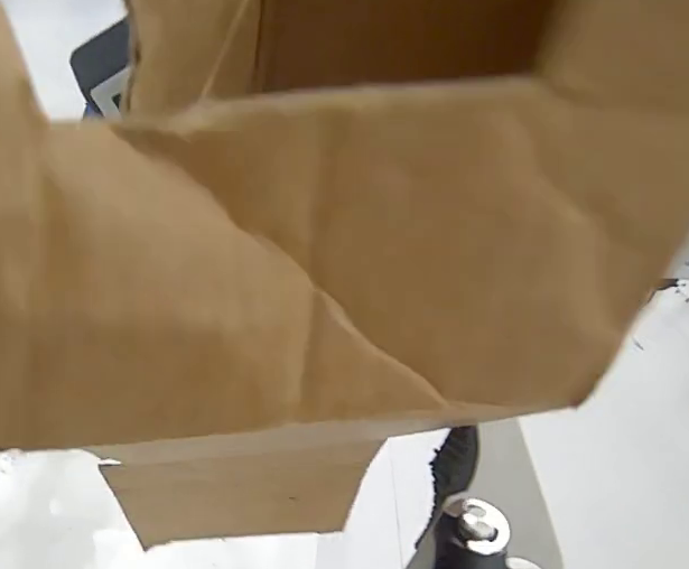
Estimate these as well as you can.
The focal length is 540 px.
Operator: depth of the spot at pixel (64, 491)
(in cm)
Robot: Approximately 36.4 cm
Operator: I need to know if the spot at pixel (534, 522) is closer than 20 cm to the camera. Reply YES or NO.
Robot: YES
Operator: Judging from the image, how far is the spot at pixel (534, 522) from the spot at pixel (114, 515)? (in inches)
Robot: Approximately 14.8 in
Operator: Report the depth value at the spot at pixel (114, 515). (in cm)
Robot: Approximately 37.7 cm
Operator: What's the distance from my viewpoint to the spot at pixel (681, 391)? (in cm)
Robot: Approximately 505.1 cm
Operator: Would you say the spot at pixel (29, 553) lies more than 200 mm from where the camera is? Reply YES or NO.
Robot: YES
